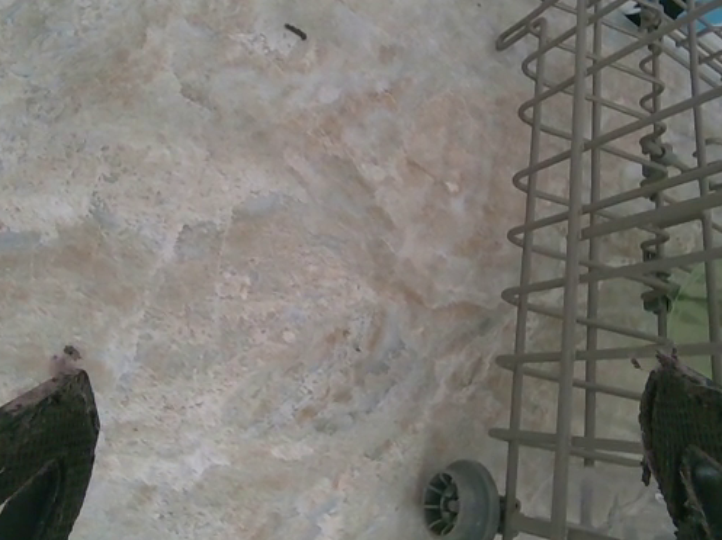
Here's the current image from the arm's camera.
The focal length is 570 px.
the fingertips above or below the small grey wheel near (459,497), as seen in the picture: above
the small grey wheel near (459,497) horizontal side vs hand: right
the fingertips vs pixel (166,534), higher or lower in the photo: higher
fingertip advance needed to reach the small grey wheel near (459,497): 7 centimeters
